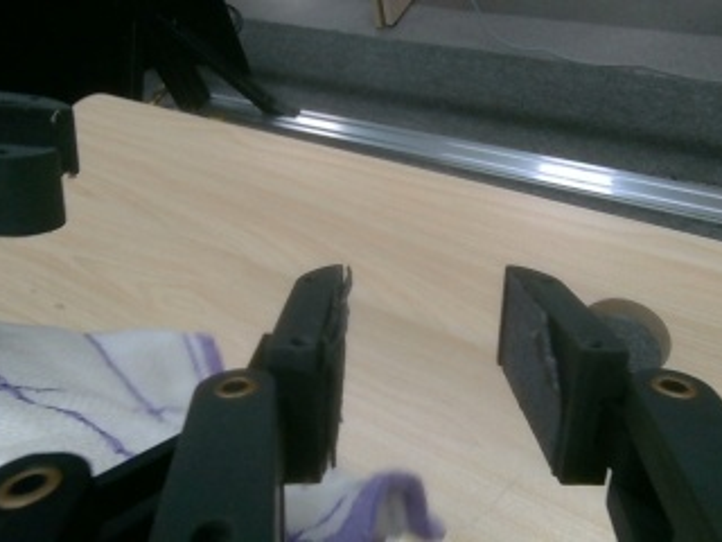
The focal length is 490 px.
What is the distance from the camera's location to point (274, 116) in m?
1.451

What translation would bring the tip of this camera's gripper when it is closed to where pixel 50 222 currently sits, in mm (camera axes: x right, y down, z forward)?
(-108, -21, 41)

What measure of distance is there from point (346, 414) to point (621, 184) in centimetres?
100.8

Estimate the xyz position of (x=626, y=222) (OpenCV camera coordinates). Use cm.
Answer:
(17.0, -3.1, 30.8)

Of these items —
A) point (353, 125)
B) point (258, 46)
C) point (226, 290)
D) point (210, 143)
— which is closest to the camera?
point (226, 290)

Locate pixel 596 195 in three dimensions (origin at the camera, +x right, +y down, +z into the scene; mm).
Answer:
(519, -167, 1059)

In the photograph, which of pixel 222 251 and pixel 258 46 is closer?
pixel 222 251

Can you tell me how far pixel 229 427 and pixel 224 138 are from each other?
16.14 inches

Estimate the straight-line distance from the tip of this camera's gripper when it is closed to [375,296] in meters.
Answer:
0.204

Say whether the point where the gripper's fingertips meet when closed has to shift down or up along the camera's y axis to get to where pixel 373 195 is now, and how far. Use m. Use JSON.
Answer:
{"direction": "up", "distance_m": 0.063}

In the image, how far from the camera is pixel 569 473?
7.3 centimetres

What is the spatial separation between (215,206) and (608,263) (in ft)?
0.941

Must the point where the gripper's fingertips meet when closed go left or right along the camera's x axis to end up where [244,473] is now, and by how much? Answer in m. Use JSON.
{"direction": "left", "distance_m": 0.026}

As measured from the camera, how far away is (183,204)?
39.9 cm

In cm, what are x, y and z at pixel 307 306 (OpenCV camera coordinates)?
(-0.9, 0.6, 8.7)

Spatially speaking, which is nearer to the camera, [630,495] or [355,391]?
[630,495]

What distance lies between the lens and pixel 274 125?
55.97 inches

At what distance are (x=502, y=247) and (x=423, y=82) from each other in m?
1.199

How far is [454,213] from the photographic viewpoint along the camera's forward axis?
1.117ft

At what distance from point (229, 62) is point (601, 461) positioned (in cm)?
148.1

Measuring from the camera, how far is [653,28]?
1319mm

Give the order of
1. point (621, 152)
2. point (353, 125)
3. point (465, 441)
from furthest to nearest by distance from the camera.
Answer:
point (353, 125)
point (621, 152)
point (465, 441)

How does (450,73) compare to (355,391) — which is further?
(450,73)

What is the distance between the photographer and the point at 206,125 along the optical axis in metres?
0.451

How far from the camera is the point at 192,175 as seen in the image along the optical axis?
0.417m

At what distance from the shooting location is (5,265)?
1.319ft

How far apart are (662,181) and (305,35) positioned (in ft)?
3.954
